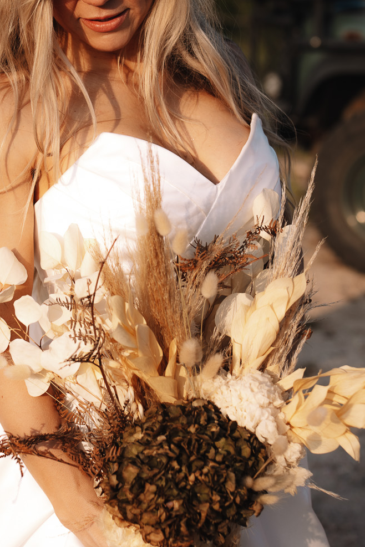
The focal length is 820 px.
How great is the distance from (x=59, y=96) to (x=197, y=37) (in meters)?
0.46

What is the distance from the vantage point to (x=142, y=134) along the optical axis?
186 centimetres

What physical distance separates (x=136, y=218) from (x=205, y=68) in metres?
0.81

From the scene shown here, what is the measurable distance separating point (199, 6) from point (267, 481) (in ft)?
4.09

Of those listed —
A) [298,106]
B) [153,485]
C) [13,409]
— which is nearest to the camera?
[153,485]

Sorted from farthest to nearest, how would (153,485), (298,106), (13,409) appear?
1. (298,106)
2. (13,409)
3. (153,485)

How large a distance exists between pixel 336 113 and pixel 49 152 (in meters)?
5.20

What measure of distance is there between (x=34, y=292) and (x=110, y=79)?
1.80 ft

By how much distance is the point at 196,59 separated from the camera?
2080 millimetres

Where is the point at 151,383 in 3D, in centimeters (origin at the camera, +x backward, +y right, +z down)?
(-132, -5, 17)

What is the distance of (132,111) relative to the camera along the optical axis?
6.29 feet

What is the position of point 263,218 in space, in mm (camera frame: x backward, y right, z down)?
(-1514, 147, -101)

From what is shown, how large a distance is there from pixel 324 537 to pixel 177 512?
0.79 m

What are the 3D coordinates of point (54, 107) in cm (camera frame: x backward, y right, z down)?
(-170, -27, -35)

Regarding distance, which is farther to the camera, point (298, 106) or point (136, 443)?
point (298, 106)

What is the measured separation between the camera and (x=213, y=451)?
1.26 m

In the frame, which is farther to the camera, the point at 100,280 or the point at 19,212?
the point at 19,212

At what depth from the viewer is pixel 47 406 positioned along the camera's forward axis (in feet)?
5.17

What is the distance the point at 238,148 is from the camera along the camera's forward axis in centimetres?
198

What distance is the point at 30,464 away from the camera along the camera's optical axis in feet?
5.27

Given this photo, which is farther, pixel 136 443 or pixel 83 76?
pixel 83 76

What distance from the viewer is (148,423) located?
1.29 m

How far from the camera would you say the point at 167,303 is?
1.31m
